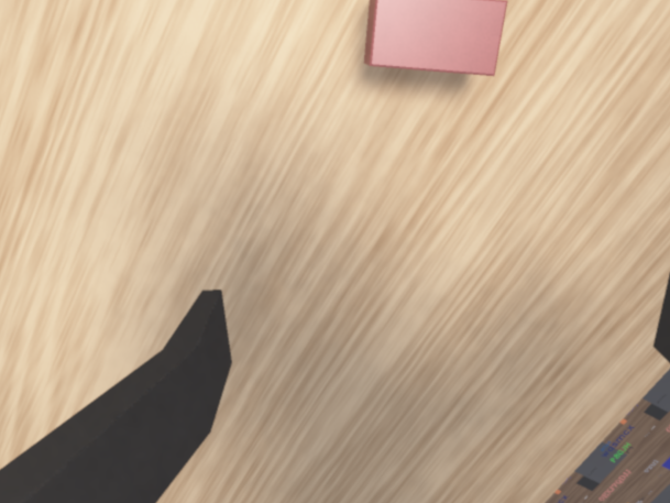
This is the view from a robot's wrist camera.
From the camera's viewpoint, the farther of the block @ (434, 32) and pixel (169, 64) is pixel (169, 64).
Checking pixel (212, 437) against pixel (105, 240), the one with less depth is pixel (105, 240).
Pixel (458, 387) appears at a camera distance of 0.27 m.
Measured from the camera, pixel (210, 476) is 0.29 m away.
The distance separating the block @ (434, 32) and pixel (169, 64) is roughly 0.11 m.
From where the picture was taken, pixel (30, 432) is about 0.28 m away.
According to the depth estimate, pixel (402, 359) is 0.27 m from the camera.
